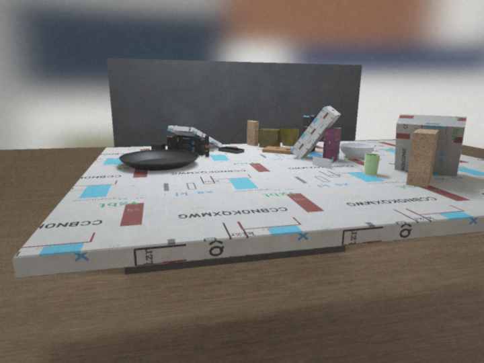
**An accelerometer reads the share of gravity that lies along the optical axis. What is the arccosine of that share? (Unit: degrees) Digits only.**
75

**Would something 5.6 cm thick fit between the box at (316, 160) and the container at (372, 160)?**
yep

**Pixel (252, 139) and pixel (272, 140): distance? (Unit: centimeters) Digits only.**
8.5

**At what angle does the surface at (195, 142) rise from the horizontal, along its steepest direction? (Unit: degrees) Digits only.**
90

